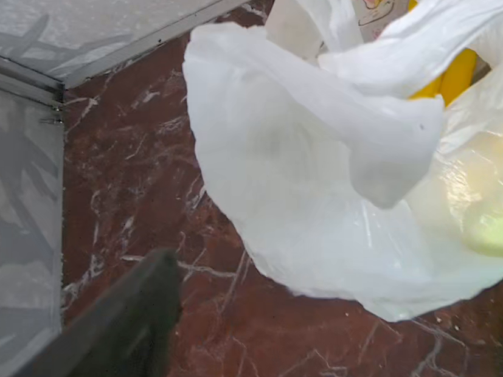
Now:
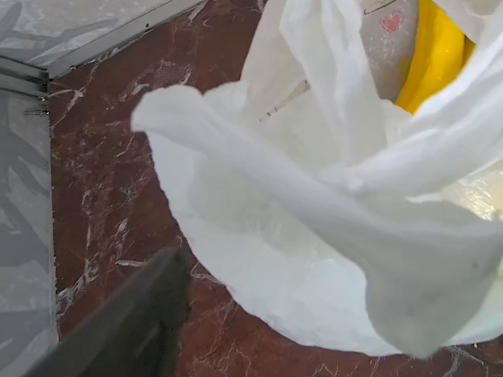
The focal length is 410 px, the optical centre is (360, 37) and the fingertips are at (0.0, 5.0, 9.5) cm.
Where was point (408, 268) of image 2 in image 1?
[381, 142]
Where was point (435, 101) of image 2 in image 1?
[397, 25]
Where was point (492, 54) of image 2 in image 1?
out of view
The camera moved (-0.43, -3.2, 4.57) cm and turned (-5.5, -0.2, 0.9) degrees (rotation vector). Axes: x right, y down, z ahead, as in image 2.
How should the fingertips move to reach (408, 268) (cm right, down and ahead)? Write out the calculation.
In image 1: (381, 142)
Lens distortion: small
With the camera's turn undone = (381, 142) rotated by (5.5, 0.2, -0.9) degrees = (383, 101)
Parallax in y = 101 − 268 = -167 px
Pixels from centre = 101 − 37 = 64 px
Depth = (focal length × move down − pixels from centre × move ahead) ÷ parallax = (410 × (-3.2) − 64 × 4.57) ÷ (-167) = (-1312 − 292.48) ÷ (-167) = -1604.48 ÷ (-167) = 9.6 cm
Right of the camera ≈ 1.1 cm
Down from the camera ≈ 5.1 cm
From the fingertips = (right, down, depth) − fingertips = (1.1, 5.1, 9.6) − (0.0, 5.0, 9.5) = (1.1, 0.1, 0.1) cm
Between the fingers? yes
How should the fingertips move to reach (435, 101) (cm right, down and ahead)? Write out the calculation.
In image 1: (397, 25)
Lens distortion: small
With the camera's turn undone = (397, 25) rotated by (5.5, 0.2, -0.9) degrees = (398, -15)
Parallax in y = -15 − 101 = -116 px
Pixels from centre = -15 − 37 = -52 px
Depth = (focal length × move down − pixels from centre × move ahead) ÷ parallax = (410 × (-3.2) − (-52) × 4.57) ÷ (-116) = (-1312 − (-237.64)) ÷ (-116) = -1074.36 ÷ (-116) = 9.3 cm
Right of the camera = (x − centre x) × depth ÷ focal length = (435 − 360) × 9.3 ÷ 410 = 1.7 cm
Down from the camera = (y − centre y) × depth ÷ focal length = (101 − 37) × 9.3 ÷ 410 = 1.5 cm
From the fingertips = (right, down, depth) − fingertips = (1.7, 1.5, 9.3) − (0.0, 5.0, 9.5) = (1.7, -3.5, -0.2) cm
Between the fingers? no
